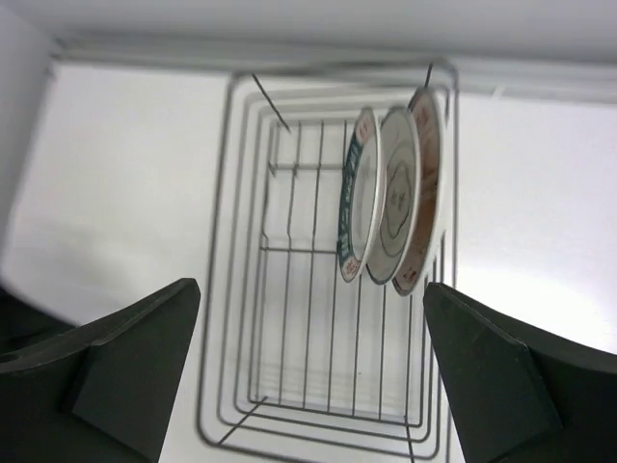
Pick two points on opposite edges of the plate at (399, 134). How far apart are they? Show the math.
Physical span: about 14.0 cm
Edge pixels: (388, 281), (405, 107)
Span in pixels = sqrt((405 - 388)^2 + (281 - 107)^2) = 175 px
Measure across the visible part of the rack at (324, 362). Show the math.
Physical span: about 30.6 cm
Edge pixels: (210, 260), (455, 260)
Span in pixels = 455 - 210 = 245 px
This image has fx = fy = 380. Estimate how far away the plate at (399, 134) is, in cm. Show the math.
Distance from the camera = focal length * physical span / span in pixels = 380 * 14.0 / 175 = 30.4 cm
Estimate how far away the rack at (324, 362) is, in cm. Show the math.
Distance from the camera = focal length * physical span / span in pixels = 380 * 30.6 / 245 = 47.5 cm
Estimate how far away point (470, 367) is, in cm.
10.6
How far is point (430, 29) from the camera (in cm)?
45.3
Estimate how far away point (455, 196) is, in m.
0.44
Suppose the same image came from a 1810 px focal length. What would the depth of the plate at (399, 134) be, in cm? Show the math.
Distance from the camera = focal length * physical span / span in pixels = 1810 * 14.0 / 175 = 144.8 cm
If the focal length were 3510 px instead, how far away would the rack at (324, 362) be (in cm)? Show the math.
Distance from the camera = focal length * physical span / span in pixels = 3510 * 30.6 / 245 = 438.4 cm
